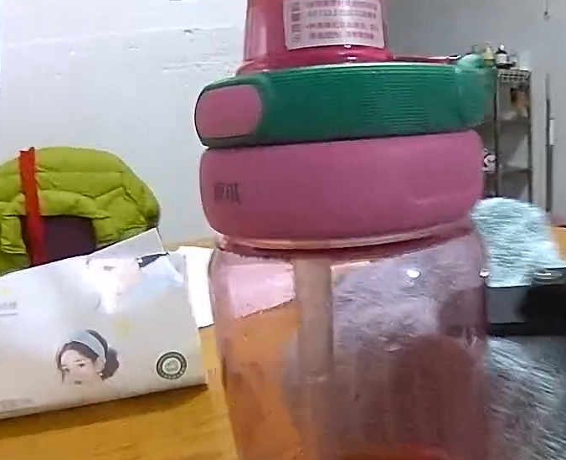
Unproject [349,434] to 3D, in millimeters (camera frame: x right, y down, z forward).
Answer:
(14, 44, 130)

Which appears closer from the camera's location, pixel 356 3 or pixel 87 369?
pixel 356 3

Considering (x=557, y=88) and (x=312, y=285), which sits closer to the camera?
(x=312, y=285)

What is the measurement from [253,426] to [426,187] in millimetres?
69

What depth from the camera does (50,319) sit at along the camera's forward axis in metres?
0.35

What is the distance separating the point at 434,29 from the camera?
10.298 ft

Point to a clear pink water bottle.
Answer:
[364, 408]

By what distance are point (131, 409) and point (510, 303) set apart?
25.7cm

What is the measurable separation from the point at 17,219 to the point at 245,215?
4.454 feet

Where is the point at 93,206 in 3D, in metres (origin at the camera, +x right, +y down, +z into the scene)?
(-0.453, -0.065, 1.436)

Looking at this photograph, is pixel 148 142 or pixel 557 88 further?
pixel 557 88

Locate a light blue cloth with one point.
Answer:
[563,408]

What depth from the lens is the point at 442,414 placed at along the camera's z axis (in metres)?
0.13

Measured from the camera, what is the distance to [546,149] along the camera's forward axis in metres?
2.75

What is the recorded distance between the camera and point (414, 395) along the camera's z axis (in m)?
0.13

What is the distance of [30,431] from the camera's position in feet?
1.10

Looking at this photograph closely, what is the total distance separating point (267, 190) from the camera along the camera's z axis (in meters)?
0.13

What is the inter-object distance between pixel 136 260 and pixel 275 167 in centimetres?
27.5

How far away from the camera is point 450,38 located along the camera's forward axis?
3066 mm

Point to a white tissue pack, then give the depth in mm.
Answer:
(79, 342), 348 mm

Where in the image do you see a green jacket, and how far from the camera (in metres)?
(54, 206), 1.392 metres
